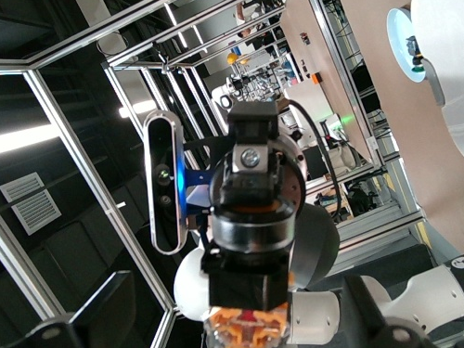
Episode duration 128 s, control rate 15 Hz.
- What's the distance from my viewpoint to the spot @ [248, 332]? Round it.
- ~30 centimeters
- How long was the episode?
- The episode lasted 128 s.
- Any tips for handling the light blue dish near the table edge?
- Grip it gently by the rim and keep it level so whatever is on it doesn't slide off.
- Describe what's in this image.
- A tilted view of a lab with a robot arm carrying a camera and an orange-tipped gripper in front, metal framing around it, and a tan table with a light blue dish at the upper right.
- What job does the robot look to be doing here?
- Unclear, possibly tabletop manipulation in a lab.
